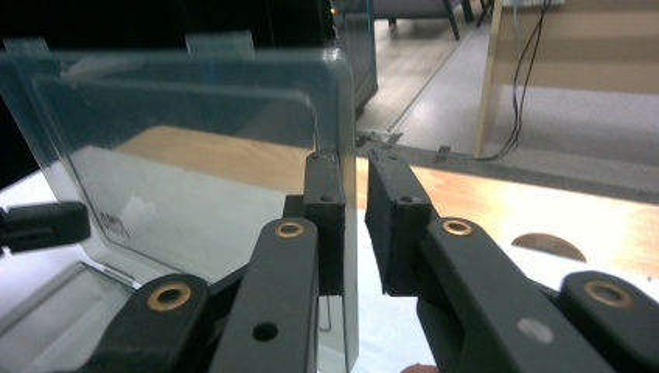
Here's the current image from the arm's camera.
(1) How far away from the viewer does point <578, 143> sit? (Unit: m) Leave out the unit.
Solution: 1.5
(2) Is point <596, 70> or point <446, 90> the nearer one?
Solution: point <596, 70>
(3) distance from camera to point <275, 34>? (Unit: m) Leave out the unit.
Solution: 1.2
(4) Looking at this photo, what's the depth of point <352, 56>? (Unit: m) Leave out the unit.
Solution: 1.7
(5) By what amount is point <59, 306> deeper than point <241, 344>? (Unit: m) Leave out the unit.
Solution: 0.2
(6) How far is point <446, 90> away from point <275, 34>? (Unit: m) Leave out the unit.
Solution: 1.2
